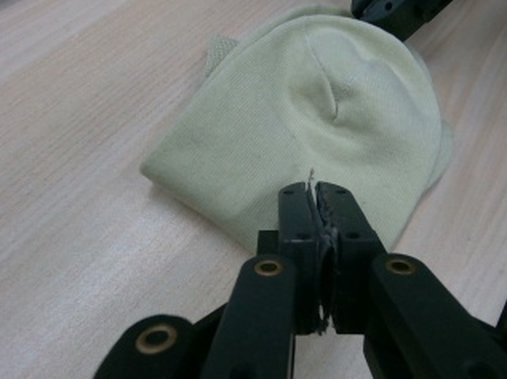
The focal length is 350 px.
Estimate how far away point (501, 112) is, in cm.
16.0
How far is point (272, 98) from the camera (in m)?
0.10
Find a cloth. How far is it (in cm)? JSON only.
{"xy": [314, 103], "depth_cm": 11.1}
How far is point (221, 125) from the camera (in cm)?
9.8
